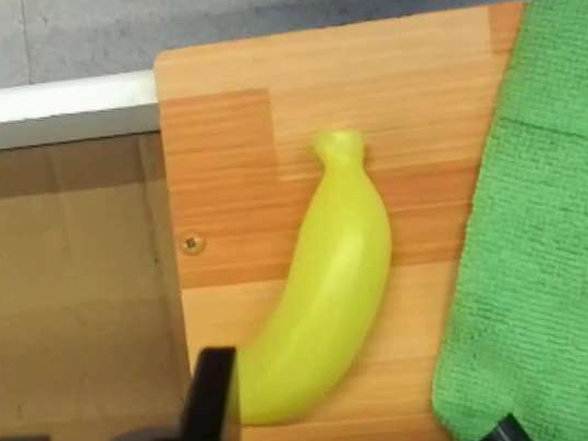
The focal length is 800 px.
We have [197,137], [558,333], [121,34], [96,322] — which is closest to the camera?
[558,333]

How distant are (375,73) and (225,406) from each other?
14.4cm

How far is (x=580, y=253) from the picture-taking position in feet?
0.753

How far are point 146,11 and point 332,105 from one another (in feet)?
2.127

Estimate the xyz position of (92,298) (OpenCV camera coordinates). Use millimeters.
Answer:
(-92, 36, 367)

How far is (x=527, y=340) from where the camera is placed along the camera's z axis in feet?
0.751

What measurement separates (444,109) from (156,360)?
192 mm

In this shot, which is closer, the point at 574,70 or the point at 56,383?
the point at 574,70

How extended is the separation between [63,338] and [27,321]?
0.018 meters

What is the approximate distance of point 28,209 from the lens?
14.27 inches

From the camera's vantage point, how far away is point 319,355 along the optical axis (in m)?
0.232

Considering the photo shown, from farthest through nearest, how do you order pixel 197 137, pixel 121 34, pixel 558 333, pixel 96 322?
pixel 121 34
pixel 96 322
pixel 197 137
pixel 558 333

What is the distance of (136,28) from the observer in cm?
85.4

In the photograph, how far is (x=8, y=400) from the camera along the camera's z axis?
1.245ft

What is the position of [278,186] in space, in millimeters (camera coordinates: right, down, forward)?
(-5, -10, 254)

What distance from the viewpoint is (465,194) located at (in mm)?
244

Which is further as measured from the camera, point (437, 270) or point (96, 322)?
point (96, 322)

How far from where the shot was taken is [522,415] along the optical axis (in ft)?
0.748

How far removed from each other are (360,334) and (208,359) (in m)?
0.098

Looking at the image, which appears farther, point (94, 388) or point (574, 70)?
point (94, 388)

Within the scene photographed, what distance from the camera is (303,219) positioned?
25.3 cm

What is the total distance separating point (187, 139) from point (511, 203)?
0.336 feet

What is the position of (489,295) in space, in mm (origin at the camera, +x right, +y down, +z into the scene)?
(57, 22, 230)
